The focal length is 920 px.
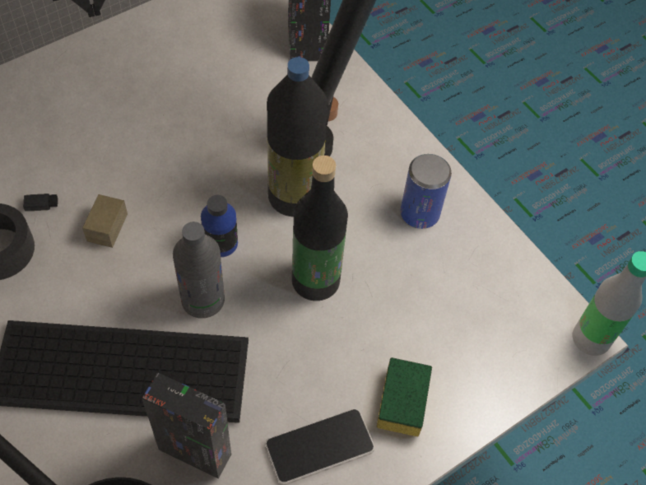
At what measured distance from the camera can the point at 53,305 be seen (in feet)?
4.568

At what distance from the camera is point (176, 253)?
4.196 ft

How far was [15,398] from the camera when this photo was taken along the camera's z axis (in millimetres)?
1298

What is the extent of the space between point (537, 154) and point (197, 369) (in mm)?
1342

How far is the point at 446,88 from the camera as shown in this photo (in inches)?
97.52

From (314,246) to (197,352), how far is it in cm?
24.0

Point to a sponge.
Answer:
(404, 397)

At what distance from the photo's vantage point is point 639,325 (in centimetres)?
212.4

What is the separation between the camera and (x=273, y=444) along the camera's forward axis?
1.285 metres

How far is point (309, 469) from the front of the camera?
1.269 m

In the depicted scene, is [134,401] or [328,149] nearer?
[134,401]

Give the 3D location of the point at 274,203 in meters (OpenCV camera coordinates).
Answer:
(-0.079, -0.063, 1.488)

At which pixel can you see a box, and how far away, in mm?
(188,424), 1120 mm

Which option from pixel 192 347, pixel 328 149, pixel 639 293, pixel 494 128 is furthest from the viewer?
pixel 494 128

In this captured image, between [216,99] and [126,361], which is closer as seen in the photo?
[126,361]

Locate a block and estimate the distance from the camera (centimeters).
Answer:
(104, 221), 142.7 centimeters

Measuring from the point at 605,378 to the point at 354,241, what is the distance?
872 mm

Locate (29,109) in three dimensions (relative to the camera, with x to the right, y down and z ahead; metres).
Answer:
(-0.508, -0.230, 1.588)

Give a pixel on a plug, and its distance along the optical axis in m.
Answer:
(39,202), 1.471 m

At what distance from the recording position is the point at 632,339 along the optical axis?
2.104 meters

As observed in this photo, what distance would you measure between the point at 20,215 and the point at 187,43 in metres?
0.471
